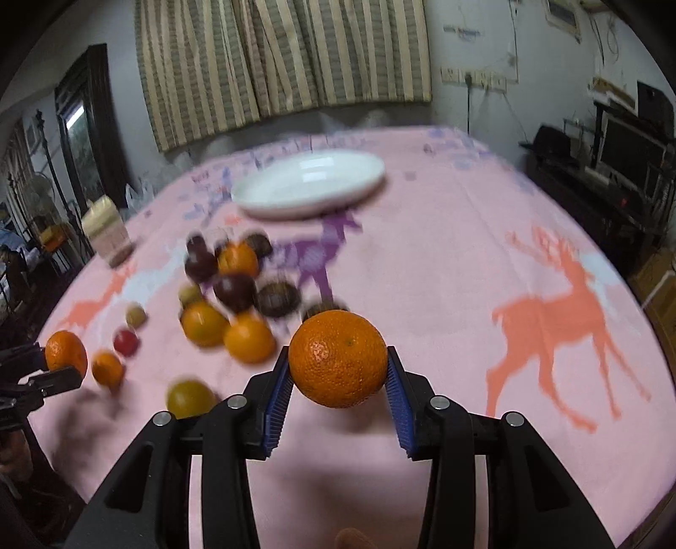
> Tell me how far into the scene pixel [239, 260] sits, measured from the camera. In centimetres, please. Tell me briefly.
Roughly 23.6 cm from the viewpoint.
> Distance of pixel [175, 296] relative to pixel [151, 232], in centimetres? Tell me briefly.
Straight line: 26.5 cm.
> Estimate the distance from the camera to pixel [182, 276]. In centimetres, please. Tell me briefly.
Looks like 27.9 cm.
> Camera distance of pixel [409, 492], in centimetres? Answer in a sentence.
It's roughly 10.2 cm from the lens.
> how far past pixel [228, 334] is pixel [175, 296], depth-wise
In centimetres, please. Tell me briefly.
Roughly 8.0 cm farther from the camera.
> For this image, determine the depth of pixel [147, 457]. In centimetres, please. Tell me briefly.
Around 4.7 cm.
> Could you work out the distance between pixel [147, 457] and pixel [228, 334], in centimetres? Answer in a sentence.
The distance is about 12.8 cm.
